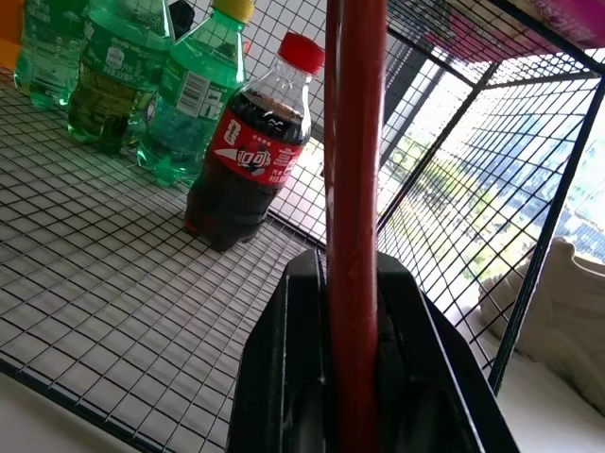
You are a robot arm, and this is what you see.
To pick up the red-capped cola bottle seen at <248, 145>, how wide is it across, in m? 0.056 m
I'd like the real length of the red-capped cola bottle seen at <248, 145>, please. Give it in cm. 14.8 cm
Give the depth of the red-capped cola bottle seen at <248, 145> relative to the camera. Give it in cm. 23.8 cm
